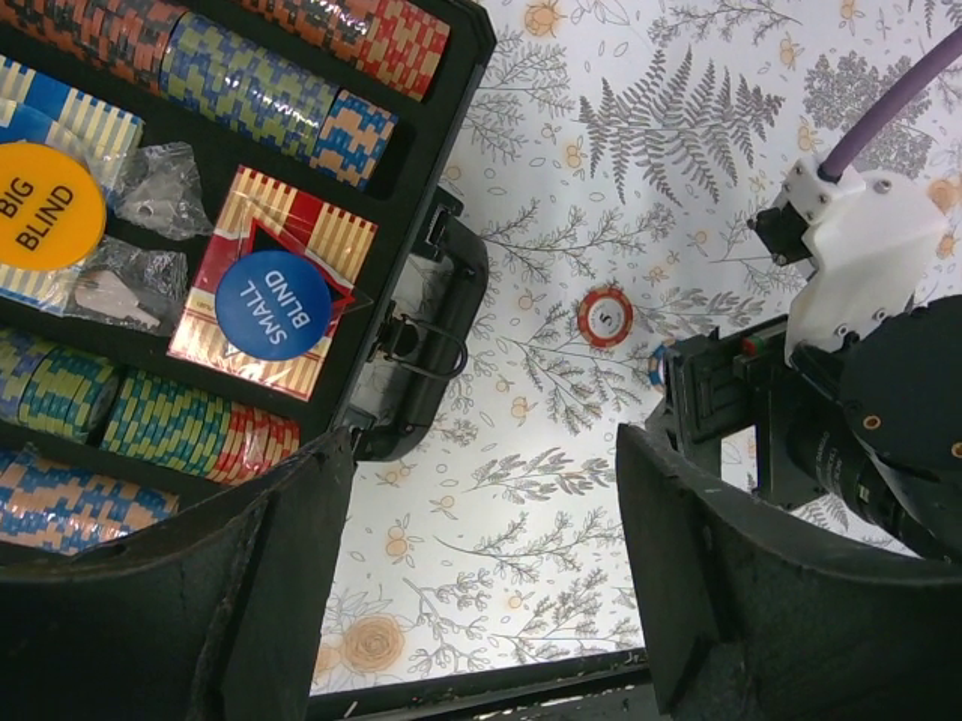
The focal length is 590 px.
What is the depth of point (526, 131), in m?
0.357
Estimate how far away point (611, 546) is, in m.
0.416
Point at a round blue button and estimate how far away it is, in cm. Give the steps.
Location: (272, 301)
Opposite edges: (215, 305), (329, 305)
Size in the image = 329 - 215 = 114 px
Actual size: about 4.7 cm
Depth = focal length * actual size / size in the image = 590 * 4.7 / 114 = 24.3 cm
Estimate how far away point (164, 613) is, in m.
0.063
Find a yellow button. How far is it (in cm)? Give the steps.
Location: (51, 202)
Opposite edges: (53, 149), (53, 269)
Size in the image = 269 - 149 = 120 px
Actual size: about 4.6 cm
Depth = focal length * actual size / size in the image = 590 * 4.6 / 120 = 22.6 cm
